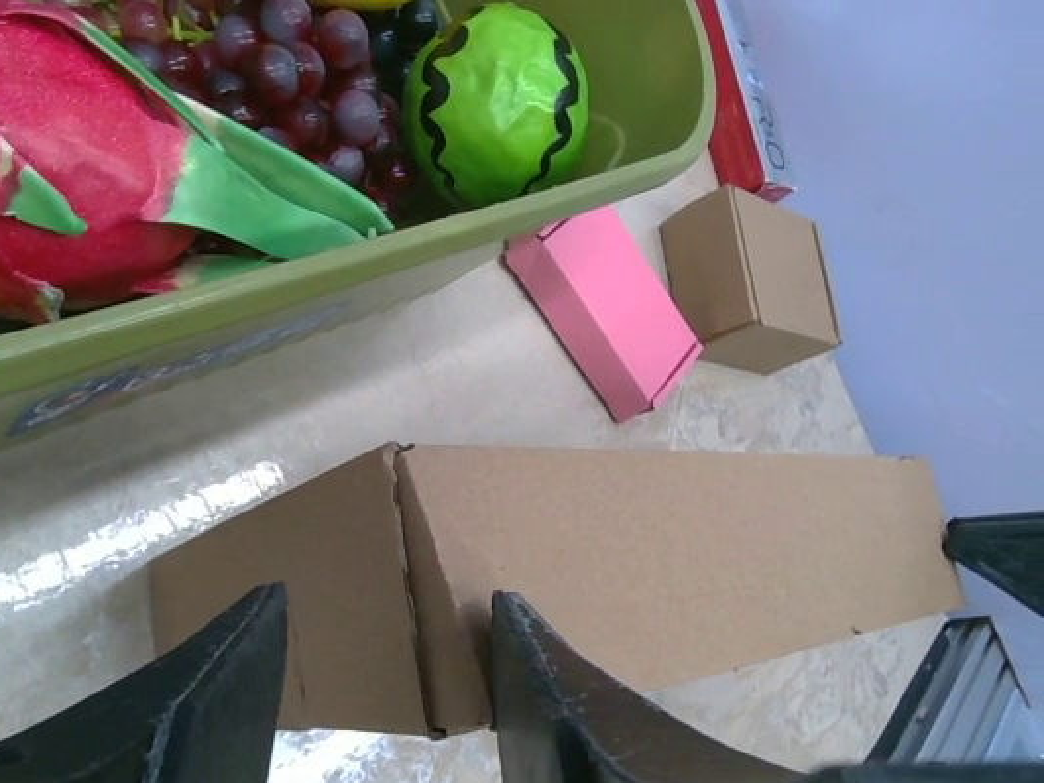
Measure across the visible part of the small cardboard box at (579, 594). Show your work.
True span ≈ 30.9 cm
Edges: (153, 584), (961, 603)
Span in the image = √((961 - 153)² + (603 - 584)²) = 808 px
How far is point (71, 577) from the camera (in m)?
0.285
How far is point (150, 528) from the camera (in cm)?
30.5
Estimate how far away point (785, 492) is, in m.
0.236
